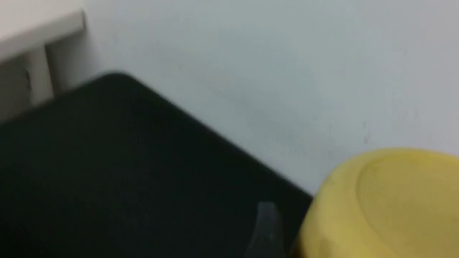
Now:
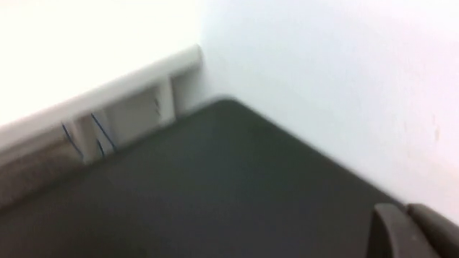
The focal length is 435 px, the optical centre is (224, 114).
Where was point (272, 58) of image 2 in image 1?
[177, 34]
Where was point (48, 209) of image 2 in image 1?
out of view
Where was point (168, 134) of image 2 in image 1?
[38, 125]
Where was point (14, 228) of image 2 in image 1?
out of view
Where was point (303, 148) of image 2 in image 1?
[215, 142]
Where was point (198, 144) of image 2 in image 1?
[79, 139]
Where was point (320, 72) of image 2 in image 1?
[239, 59]
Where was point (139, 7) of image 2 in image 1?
out of view
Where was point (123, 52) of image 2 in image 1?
out of view
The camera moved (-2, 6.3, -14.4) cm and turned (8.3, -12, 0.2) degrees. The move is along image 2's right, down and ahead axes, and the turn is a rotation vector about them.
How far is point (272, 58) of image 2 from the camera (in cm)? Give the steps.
Match in image 1: (177, 34)
Lens distortion: small
Corrected for the turn = (177, 34) rotated by (-8.3, 12, -0.2) degrees = (268, 98)
Disparity in y = 98 − 58 = 40 px
Pixels from centre = 98 − 114 = -16 px
Depth = (focal length × move down − pixels from centre × move ahead) / disparity = (435 × 6.3 − (-16) × (-14.4)) / 40 = (2740.5 − 230.4) / 40 = 2510.1 / 40 = 62.8 cm
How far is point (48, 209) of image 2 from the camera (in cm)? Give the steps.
Match in image 1: out of view, so can't triangulate
Depth by eye ≈ 58.4 cm
